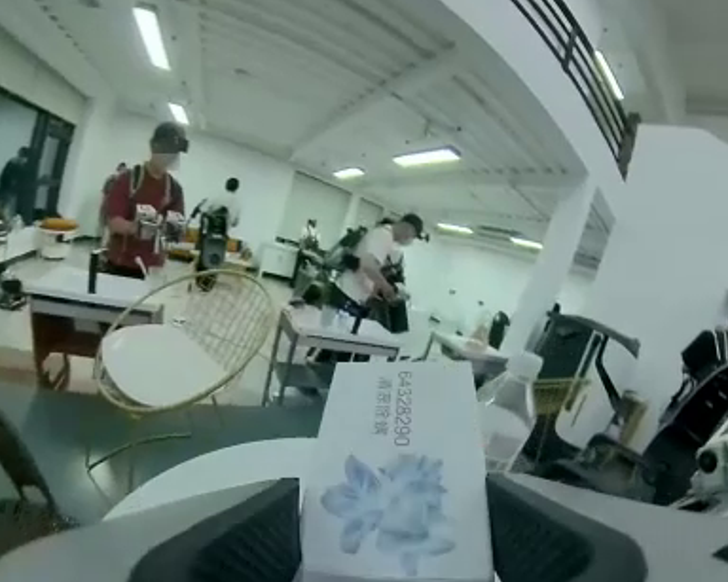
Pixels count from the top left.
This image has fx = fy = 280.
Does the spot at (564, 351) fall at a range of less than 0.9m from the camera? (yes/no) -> No.
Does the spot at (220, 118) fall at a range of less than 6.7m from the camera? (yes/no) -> Yes.
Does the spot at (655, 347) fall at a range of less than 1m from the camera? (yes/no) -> No.
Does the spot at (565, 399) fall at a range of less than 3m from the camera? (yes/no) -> Yes.
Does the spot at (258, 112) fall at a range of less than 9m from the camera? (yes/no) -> Yes.
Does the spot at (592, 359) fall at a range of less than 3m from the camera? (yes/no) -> Yes.
